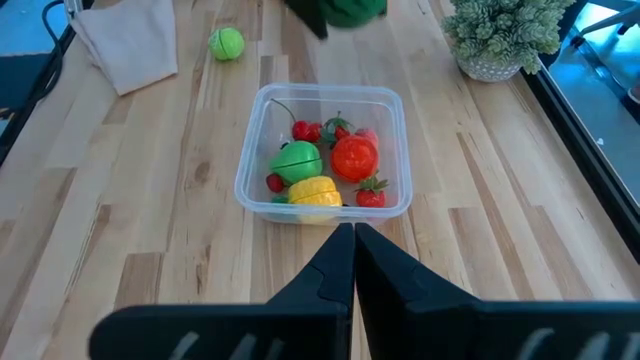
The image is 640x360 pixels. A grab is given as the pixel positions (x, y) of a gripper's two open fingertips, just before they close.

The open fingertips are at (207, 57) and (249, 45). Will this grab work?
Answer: Yes

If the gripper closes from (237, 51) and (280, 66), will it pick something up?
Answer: No

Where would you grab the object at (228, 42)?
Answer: [[204, 55], [253, 48]]

